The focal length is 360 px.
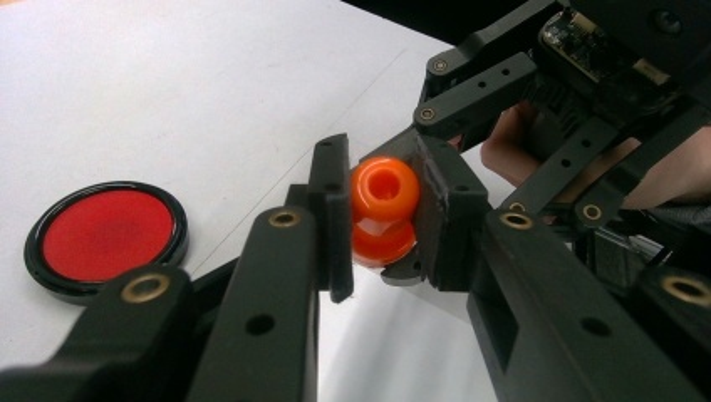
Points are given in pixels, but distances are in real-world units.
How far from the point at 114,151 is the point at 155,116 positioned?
0.043m

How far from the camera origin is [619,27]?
11.9 cm

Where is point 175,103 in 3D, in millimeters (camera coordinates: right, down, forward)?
(-134, -73, 271)

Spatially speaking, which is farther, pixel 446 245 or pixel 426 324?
pixel 426 324

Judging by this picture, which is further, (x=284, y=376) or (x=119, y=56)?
(x=119, y=56)

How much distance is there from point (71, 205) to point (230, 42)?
227mm

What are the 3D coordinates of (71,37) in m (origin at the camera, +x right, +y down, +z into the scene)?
(-0.234, -0.135, 0.299)

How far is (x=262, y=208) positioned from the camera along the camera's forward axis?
0.222 meters

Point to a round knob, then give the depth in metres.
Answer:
[384, 190], 0.105 metres

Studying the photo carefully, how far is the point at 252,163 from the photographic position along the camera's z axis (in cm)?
24.6

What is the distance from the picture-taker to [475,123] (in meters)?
0.140

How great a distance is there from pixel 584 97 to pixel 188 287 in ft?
0.457

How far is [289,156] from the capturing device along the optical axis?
25.9 cm

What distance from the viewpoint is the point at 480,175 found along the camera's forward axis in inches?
11.48

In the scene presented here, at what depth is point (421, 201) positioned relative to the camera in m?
0.099

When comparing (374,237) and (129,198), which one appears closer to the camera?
(374,237)

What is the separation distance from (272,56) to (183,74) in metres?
0.087

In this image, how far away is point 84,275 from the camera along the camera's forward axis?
162 millimetres

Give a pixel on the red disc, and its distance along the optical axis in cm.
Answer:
(104, 233), 17.7 cm
